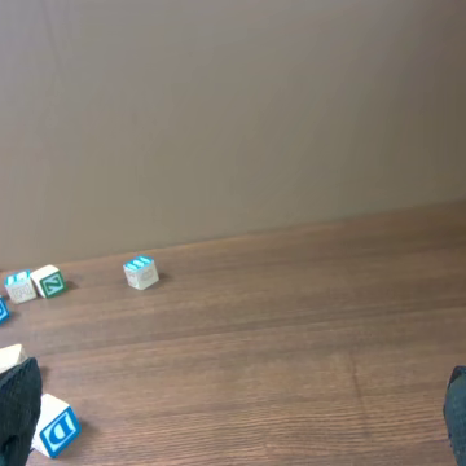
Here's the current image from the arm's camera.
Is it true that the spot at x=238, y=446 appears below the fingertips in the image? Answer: yes
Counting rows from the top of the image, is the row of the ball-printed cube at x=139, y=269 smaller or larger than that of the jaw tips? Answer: smaller
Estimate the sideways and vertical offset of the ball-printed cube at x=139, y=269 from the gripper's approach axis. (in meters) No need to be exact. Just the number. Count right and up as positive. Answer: -0.13, -0.19
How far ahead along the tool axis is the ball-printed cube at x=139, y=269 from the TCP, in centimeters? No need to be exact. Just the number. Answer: 38
